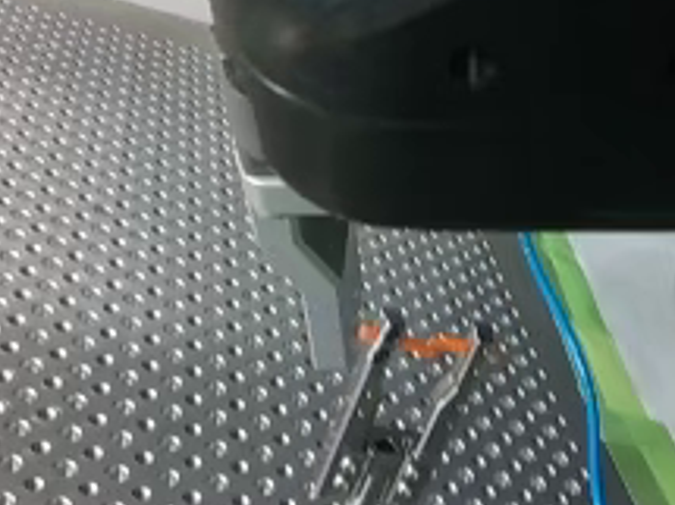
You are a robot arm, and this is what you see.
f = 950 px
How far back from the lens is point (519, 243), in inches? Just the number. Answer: 26.7
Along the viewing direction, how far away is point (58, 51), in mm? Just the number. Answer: 721
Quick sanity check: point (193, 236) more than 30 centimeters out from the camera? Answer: yep
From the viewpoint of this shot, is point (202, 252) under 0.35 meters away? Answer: nope
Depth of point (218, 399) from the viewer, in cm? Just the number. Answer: 45.3
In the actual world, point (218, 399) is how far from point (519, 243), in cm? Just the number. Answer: 30.3
